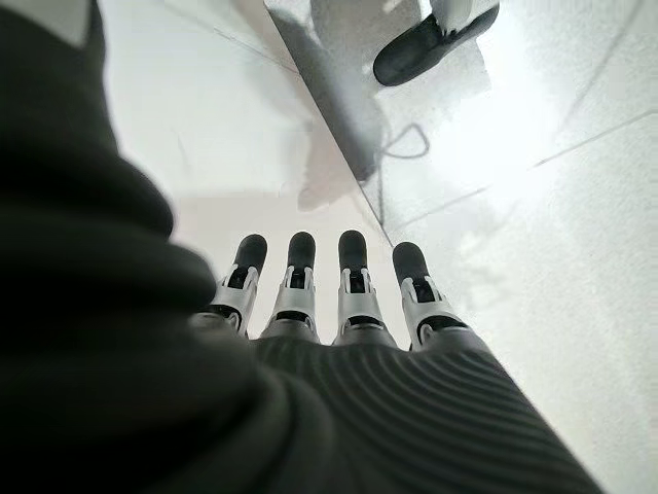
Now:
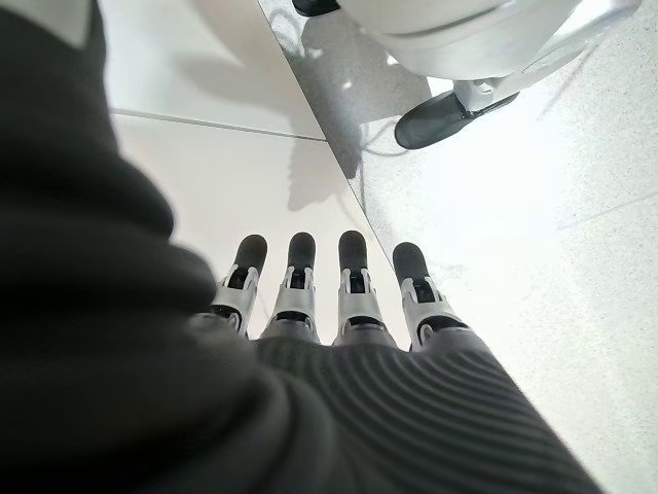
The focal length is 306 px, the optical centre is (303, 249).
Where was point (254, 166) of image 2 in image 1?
[201, 61]
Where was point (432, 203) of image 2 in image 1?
[414, 142]
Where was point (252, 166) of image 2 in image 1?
[199, 61]
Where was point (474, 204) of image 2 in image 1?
[457, 140]
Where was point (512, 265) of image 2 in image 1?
[498, 202]
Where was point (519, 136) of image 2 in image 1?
[501, 63]
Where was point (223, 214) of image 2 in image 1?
[154, 85]
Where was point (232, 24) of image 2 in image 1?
out of view
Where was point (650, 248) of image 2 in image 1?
[643, 175]
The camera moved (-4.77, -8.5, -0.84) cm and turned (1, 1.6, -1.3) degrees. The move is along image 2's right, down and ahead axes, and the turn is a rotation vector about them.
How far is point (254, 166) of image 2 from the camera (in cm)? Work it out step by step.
In image 1: (201, 61)
Lens distortion: small
Corrected for the turn = (201, 61) rotated by (-1, -1.6, 1.3) degrees = (197, 64)
Disparity in y = 64 - 166 = -102 px
Pixels from centre = 64 - 249 = -185 px
Depth = (focal length · move down - pixels from centre · move ahead) / disparity = (306 · (-8.5) - (-185) · (-0.84)) / (-102) = (-2601 - 155.4) / (-102) = -2756.4 / (-102) = 27.0 cm
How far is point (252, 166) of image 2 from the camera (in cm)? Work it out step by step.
In image 1: (199, 61)
Lens distortion: small
Corrected for the turn = (199, 61) rotated by (-1, -1.6, 1.3) degrees = (195, 64)
Disparity in y = 64 - 166 = -102 px
Pixels from centre = 64 - 249 = -185 px
Depth = (focal length · move down - pixels from centre · move ahead) / disparity = (306 · (-8.5) - (-185) · (-0.84)) / (-102) = (-2601 - 155.4) / (-102) = -2756.4 / (-102) = 27.0 cm
